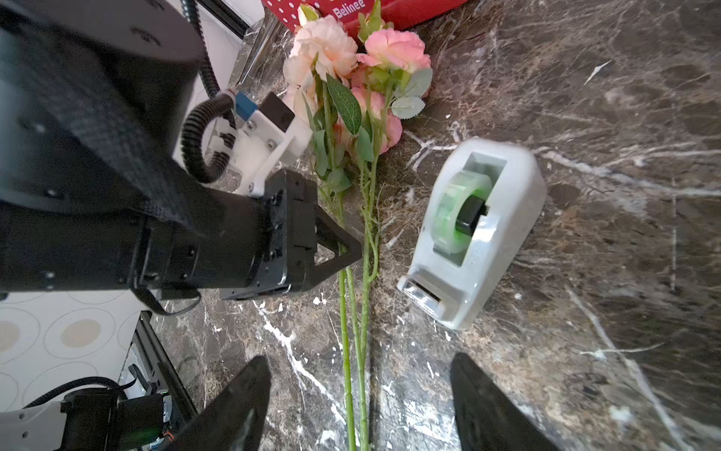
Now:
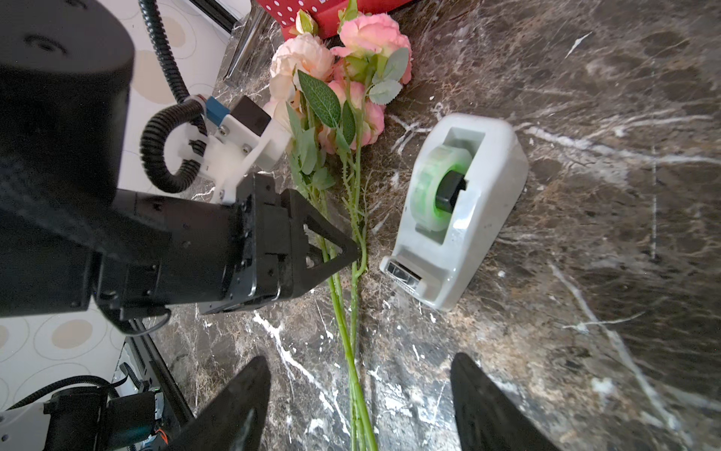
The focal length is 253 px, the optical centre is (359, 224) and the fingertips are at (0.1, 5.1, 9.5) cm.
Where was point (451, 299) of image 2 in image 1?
[467, 320]
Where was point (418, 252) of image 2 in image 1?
[436, 273]
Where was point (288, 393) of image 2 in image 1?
[299, 403]
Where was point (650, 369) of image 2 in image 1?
[669, 400]
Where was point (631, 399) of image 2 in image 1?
[650, 429]
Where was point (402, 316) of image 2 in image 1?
[417, 333]
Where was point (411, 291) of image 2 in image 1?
[426, 309]
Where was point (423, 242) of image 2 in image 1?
[441, 263]
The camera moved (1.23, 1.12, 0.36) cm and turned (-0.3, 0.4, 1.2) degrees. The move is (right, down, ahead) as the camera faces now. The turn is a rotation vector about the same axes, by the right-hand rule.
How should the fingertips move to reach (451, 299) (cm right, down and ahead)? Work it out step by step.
Match in image 1: (467, 320)
Lens distortion: small, but non-square pixels can throw off triangulation
Depth: about 17.0 cm
Right of the camera: about 6.2 cm
Down from the camera: about 4.7 cm
Offset = (right, down, depth) - fingertips = (6.2, 4.7, 17.0) - (0.1, 5.1, 9.5) = (6.1, -0.4, 7.5) cm
Is that point where the fingertips would close? no
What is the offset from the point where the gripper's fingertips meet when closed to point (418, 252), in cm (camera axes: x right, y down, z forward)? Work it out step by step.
Match in image 1: (436, 273)
Lens distortion: small, but non-square pixels can throw off triangulation
Depth: about 17.7 cm
Right of the camera: about 4.2 cm
Down from the camera: about 1.8 cm
Offset = (right, down, depth) - fingertips = (4.2, 1.8, 17.7) - (0.1, 5.1, 9.5) = (4.1, -3.3, 8.2) cm
Is that point where the fingertips would close? no
